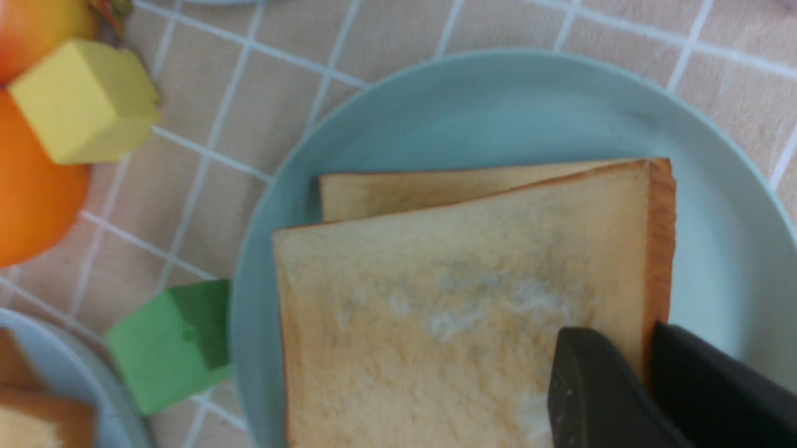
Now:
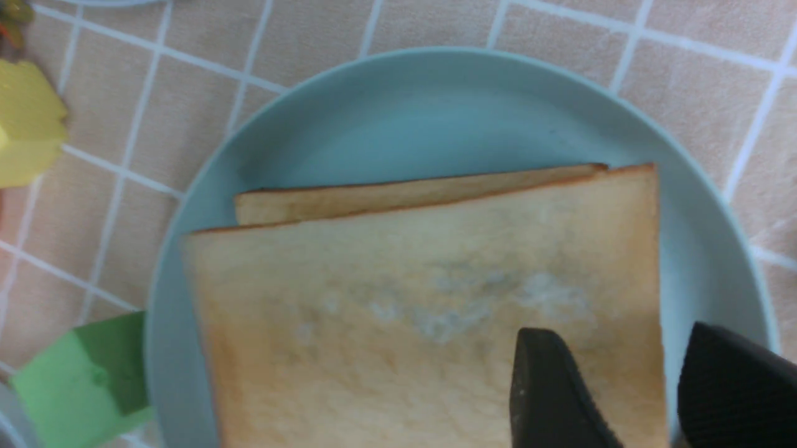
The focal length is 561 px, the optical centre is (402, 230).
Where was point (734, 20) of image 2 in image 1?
[779, 37]
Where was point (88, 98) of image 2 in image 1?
[178, 85]
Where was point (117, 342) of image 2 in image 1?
[206, 301]
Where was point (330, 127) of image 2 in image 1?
[411, 117]
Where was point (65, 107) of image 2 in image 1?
[157, 92]
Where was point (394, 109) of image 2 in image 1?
[471, 102]
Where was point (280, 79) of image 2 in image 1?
[360, 74]
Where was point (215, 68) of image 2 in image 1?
[300, 62]
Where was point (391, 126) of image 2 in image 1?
[466, 117]
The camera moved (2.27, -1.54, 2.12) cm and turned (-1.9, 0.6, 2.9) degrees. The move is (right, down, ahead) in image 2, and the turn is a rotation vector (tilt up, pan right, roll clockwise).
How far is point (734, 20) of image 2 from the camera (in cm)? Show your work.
Match in image 1: (779, 37)
Lens distortion: small
Corrected for the turn = (779, 37) rotated by (1.9, -0.6, -2.9) degrees = (764, -2)
Shift in x = 764 − 734 = 30 px
Pixels from centre = 764 − 402 = 362 px
Depth = (focal length × move right − pixels from centre × move ahead) / shift = (561 × 2.27 − 362 × 2.12) / 30 = (1273.47 − 767.44) / 30 = 506.03 / 30 = 16.9 cm
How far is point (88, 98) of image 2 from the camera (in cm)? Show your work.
Match in image 1: (178, 85)
Lens distortion: small
Corrected for the turn = (178, 85) rotated by (1.9, -0.6, -2.9) degrees = (162, 76)
Shift in x = 162 − 88 = 74 px
Pixels from centre = 162 − 402 = -240 px
Depth = (focal length × move right − pixels from centre × move ahead) / shift = (561 × 2.27 − (-240) × 2.12) / 74 = (1273.47 − (-508.8)) / 74 = 1782.27 / 74 = 24.1 cm
